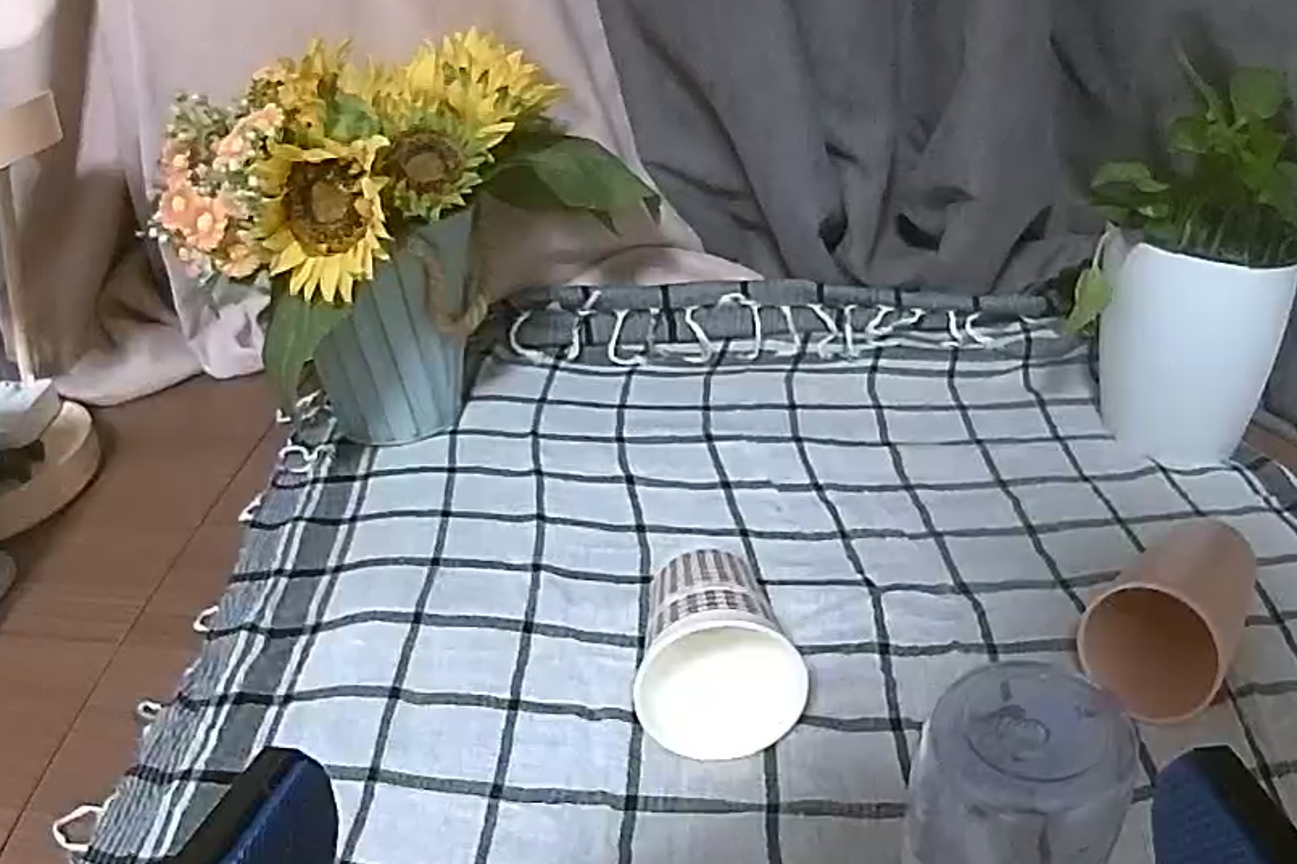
Is the paper cup too wide to fit in the gripper, which opens to 4 cm? True or false? Answer: true
For a robot that picked up the white plant pot at (1193,331), which way would it carry it to reach the paper cup, left or right in the frame? Answer: left
From the white plant pot at (1193,331), is the paper cup down or up in the frame? Answer: down
